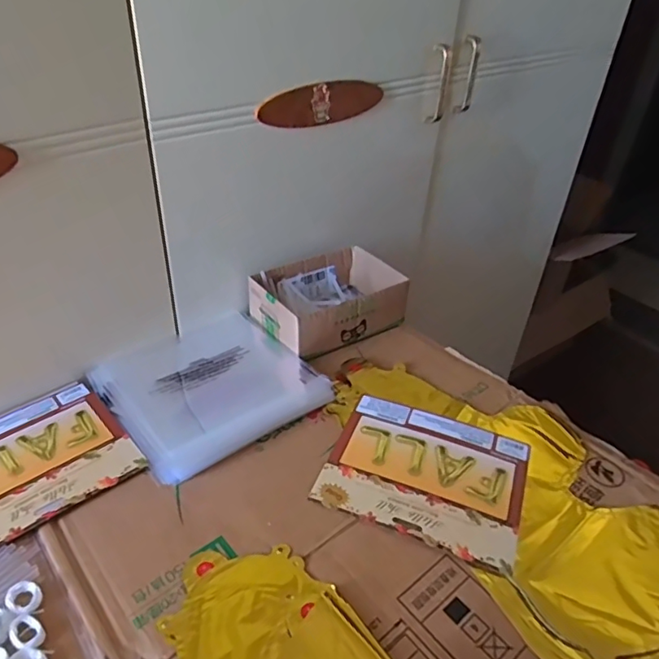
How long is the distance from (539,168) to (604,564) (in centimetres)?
93.6

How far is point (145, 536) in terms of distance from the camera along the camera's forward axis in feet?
1.602

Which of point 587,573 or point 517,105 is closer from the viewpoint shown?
point 587,573

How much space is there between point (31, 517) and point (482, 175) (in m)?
1.101

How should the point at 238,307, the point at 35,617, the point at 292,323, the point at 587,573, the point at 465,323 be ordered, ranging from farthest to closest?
the point at 465,323 → the point at 238,307 → the point at 292,323 → the point at 587,573 → the point at 35,617

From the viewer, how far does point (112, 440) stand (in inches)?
22.61

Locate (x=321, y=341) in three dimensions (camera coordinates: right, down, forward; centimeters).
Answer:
(-1.0, 1.6, 70.8)

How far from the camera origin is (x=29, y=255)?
2.125 feet

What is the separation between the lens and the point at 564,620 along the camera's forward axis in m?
0.459

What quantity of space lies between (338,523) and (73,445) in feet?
0.948

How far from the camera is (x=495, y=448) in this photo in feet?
1.976

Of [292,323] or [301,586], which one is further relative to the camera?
[292,323]

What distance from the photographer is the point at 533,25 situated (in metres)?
1.102

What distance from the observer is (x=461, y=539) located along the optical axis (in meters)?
0.509

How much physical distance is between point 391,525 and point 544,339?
68.11 inches

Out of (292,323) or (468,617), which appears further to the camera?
(292,323)

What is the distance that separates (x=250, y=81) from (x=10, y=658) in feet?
2.907

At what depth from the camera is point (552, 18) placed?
1.052 metres

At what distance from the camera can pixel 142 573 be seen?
18.18 inches

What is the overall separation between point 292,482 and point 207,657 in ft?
0.587

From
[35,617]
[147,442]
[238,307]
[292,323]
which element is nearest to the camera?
[35,617]

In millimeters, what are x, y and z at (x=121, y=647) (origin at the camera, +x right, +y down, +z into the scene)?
(-161, 246, 413)

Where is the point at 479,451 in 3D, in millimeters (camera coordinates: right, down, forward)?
(161, 132, 596)
